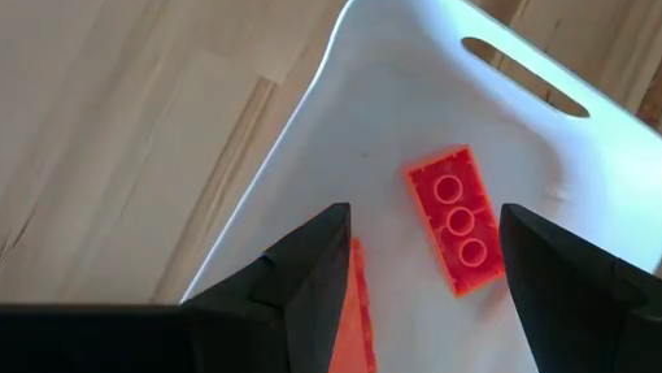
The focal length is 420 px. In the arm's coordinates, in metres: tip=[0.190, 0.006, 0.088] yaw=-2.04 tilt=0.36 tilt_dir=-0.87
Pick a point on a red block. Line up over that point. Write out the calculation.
Red block: pixel (444, 180)
Spot straight below the gripper: (386, 187)
Error right in the picture ≈ 0.025 m
Error up in the picture ≈ 0.005 m
Picture right, in the arm's axes = (cos(yaw), sin(yaw)) = (cos(-2.04), sin(-2.04)) = (-0.452, -0.892)
Picture up, in the arm's axes = (-sin(yaw), cos(yaw)) = (0.892, -0.452)
Move = error right × picture right + error up × picture up = 0.025 × (-0.452, -0.892) + 0.005 × (0.892, -0.452) = (-0.007, -0.025) m
New position = tip + move = (0.190, 0.006) + (-0.007, -0.025) = (0.183, -0.019) m
Length of the move = √((-0.007)² + (-0.025)²) = 0.026 m
Lined up before the move (within 0.02 m)? 0.026 ≥ 0.02, so no
